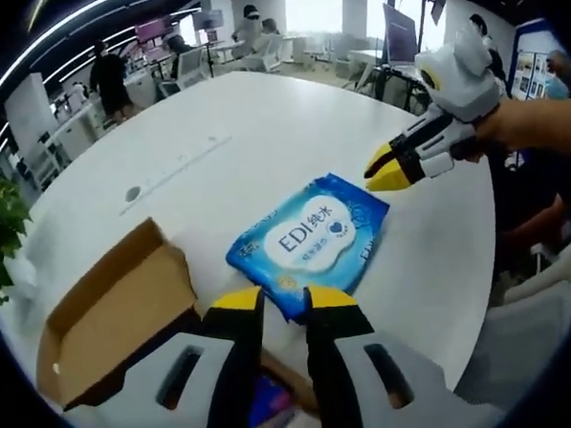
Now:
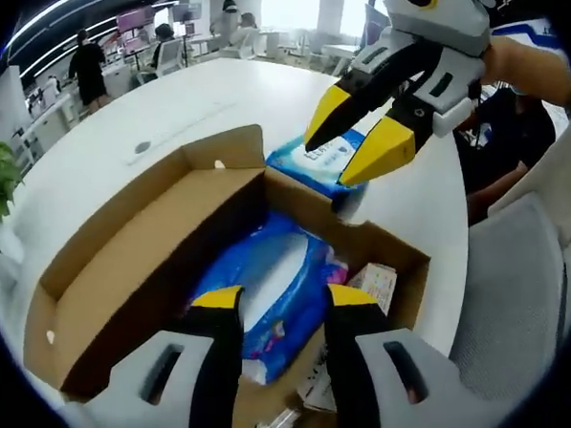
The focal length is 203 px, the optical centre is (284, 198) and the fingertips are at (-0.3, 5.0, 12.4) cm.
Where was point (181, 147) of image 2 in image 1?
[148, 219]
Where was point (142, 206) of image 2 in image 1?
[128, 270]
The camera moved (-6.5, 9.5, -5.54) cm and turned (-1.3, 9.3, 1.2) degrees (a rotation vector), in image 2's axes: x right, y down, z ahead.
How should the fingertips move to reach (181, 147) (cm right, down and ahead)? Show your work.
In image 1: (148, 219)
Lens distortion: too large to triangulate
Estimated depth ≈ 24.7 cm
Right of the camera ≈ -14.3 cm
Down from the camera ≈ -7.0 cm
Offset = (right, down, depth) − fingertips = (-14.3, -7.0, 24.7) − (-0.3, 5.0, 12.4) = (-14.0, -12.0, 12.3) cm
Between the fingers? no
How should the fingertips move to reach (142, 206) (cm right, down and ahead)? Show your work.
In image 1: (128, 270)
Lens distortion: too large to triangulate
Estimated depth ≈ 21.4 cm
Right of the camera ≈ -18.3 cm
Down from the camera ≈ 1.1 cm
Offset = (right, down, depth) − fingertips = (-18.3, 1.1, 21.4) − (-0.3, 5.0, 12.4) = (-18.0, -3.9, 9.0) cm
Between the fingers? no
